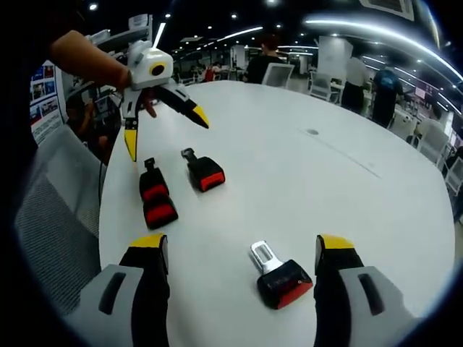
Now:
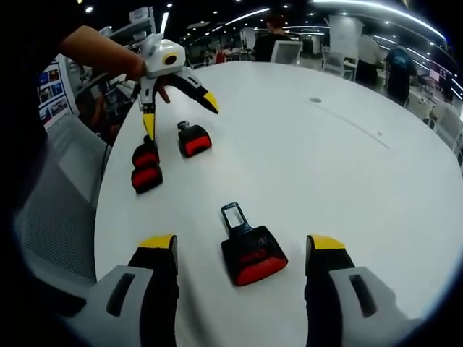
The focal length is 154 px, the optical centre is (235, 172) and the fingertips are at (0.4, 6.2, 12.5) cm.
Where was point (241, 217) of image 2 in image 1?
[270, 254]
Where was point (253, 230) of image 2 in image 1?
[284, 265]
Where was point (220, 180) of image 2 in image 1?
[240, 218]
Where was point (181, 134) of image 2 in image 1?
[191, 167]
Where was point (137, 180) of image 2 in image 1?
[151, 216]
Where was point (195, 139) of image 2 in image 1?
[210, 175]
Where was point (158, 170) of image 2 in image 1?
[171, 205]
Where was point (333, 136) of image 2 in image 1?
[331, 170]
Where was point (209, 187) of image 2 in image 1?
[231, 226]
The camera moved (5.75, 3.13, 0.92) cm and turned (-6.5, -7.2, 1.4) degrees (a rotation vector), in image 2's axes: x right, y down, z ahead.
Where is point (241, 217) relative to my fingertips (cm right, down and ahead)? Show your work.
Same point in image 1: (270, 254)
Lens distortion: too large to triangulate
Estimated depth ~ 16.0 cm
Right of the camera ~ 0.7 cm
Down from the camera ~ 4.9 cm
Offset = (right, down, depth) - fingertips = (0.7, 4.9, 16.0) - (0.4, 6.2, 12.5) = (0.3, -1.3, 3.5) cm
Is that point where the fingertips would close? no
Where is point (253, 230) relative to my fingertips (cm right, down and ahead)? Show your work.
Same point in image 1: (284, 265)
Lens distortion: too large to triangulate
Estimated depth ~ 13.3 cm
Right of the camera ~ 1.7 cm
Down from the camera ~ 5.4 cm
Offset = (right, down, depth) - fingertips = (1.7, 5.4, 13.3) - (0.4, 6.2, 12.5) = (1.3, -0.8, 0.8) cm
Is that point where the fingertips would close? maybe
